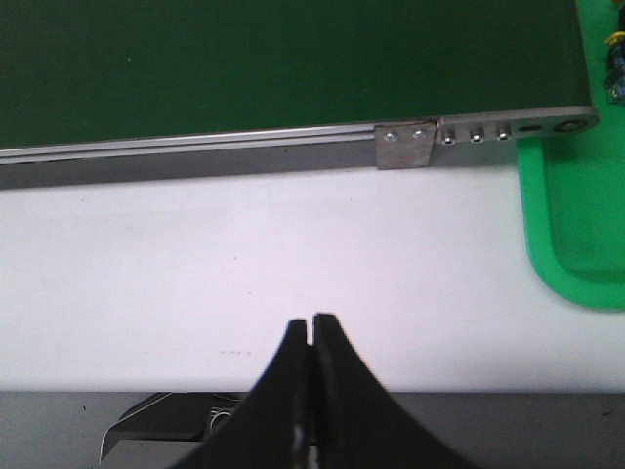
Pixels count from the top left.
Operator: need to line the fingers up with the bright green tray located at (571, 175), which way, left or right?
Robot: right
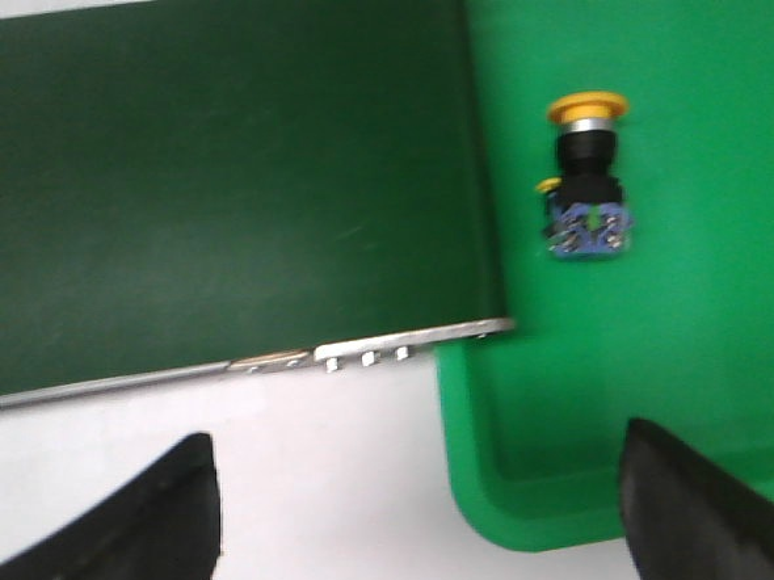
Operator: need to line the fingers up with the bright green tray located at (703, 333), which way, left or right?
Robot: right
